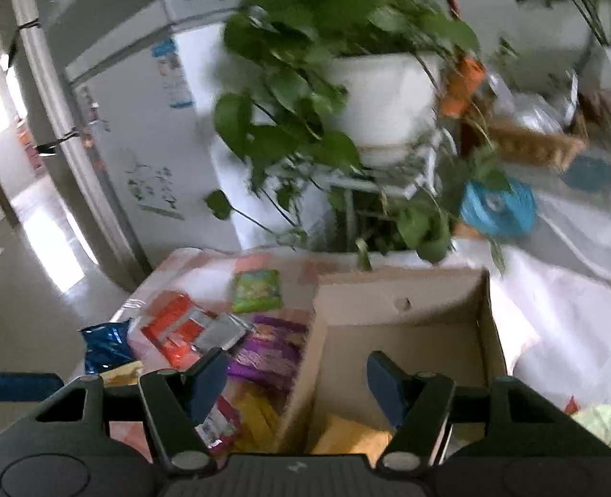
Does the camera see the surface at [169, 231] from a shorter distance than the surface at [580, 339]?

no

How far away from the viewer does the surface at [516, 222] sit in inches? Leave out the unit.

15.8

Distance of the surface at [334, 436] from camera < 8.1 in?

no

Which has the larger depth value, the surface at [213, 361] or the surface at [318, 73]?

surface at [318, 73]

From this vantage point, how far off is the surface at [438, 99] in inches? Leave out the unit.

16.8

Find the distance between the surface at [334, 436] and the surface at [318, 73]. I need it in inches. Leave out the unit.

14.4

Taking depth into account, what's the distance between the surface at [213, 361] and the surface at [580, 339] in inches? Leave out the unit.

21.3

